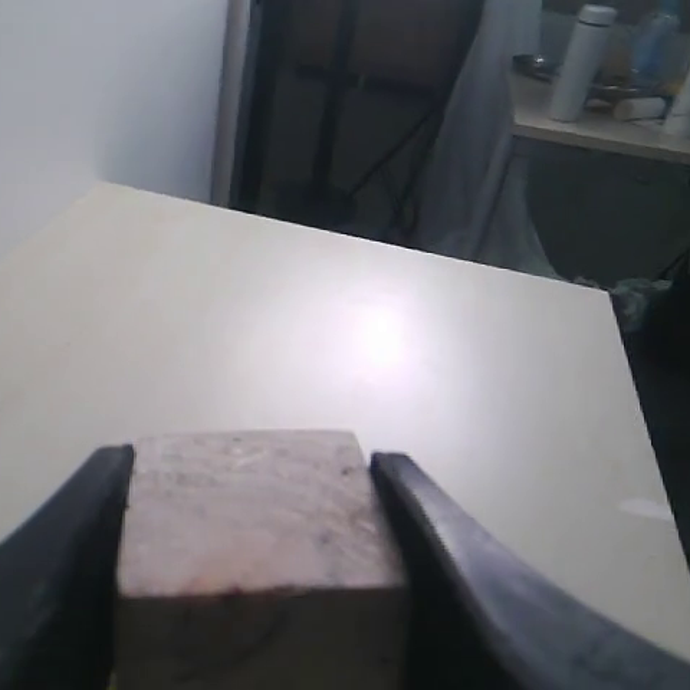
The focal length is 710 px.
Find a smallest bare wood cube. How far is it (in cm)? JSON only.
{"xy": [262, 581], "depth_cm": 8.0}
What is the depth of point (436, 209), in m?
2.379
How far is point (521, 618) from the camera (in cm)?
7.1
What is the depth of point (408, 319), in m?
0.794
